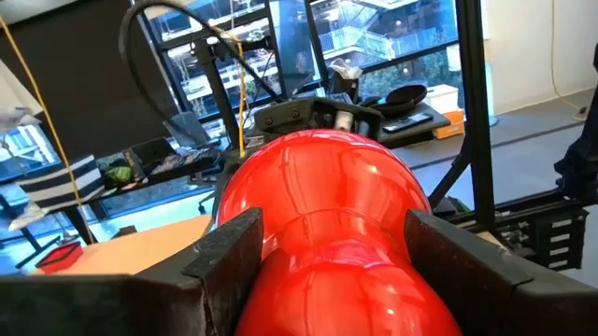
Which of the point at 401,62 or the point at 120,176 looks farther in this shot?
the point at 401,62

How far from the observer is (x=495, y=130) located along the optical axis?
2637 mm

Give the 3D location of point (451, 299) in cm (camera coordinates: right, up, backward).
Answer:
(4.0, -3.4, -7.9)

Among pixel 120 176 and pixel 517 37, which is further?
pixel 517 37

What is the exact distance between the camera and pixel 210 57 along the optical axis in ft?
3.426

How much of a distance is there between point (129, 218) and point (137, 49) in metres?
1.782

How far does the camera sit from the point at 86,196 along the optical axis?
1914mm

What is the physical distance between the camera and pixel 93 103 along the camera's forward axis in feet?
9.624

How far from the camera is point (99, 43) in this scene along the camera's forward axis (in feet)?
9.223

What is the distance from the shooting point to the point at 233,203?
130 mm

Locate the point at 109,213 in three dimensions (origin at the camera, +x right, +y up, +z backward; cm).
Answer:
(-220.8, -48.7, -345.1)

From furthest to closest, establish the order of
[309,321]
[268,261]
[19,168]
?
[19,168]
[268,261]
[309,321]

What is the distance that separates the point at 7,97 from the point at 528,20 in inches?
186.28

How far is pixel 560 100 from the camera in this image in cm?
276.2

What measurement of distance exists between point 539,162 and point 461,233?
8.199 ft

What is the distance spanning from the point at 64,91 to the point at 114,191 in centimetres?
169.1

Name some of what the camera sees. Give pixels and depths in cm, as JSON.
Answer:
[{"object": "red lamp shade", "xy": [328, 214], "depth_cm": 11.1}]

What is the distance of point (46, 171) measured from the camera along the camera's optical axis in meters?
1.887
